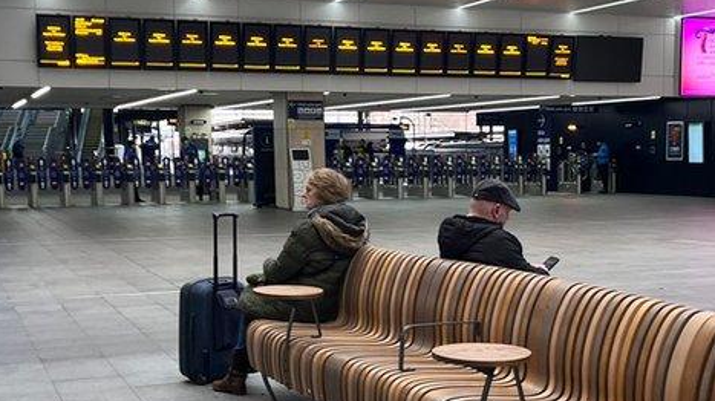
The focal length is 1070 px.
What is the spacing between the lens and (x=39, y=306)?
33.1 ft

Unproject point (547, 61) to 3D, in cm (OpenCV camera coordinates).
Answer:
(408, -297, 2300)

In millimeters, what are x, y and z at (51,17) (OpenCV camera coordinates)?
(-5312, -3171, 19466)

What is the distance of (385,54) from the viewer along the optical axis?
2174 cm

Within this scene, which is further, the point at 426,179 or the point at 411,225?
the point at 426,179

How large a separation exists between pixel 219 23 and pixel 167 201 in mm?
9406

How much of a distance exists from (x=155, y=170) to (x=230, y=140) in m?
13.6

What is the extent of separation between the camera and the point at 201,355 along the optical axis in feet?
22.0

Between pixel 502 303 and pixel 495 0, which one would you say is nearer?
pixel 502 303

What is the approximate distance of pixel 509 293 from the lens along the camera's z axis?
4830mm

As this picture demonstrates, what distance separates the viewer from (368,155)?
31262 millimetres

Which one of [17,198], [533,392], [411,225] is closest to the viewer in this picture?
[533,392]

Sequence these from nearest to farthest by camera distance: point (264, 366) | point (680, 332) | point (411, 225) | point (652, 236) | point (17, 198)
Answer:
point (680, 332) → point (264, 366) → point (652, 236) → point (411, 225) → point (17, 198)

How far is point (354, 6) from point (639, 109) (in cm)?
1209

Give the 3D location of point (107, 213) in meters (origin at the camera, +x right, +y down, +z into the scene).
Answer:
(-5.35, 0.30, 23.69)

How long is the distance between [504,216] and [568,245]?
31.8 feet

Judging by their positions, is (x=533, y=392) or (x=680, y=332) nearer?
(x=680, y=332)

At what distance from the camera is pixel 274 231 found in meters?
17.8

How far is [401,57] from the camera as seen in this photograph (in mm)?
21855

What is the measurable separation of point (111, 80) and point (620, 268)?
11.4 m

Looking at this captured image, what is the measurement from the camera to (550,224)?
19333mm

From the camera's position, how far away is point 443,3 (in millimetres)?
21173

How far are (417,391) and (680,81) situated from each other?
838 inches
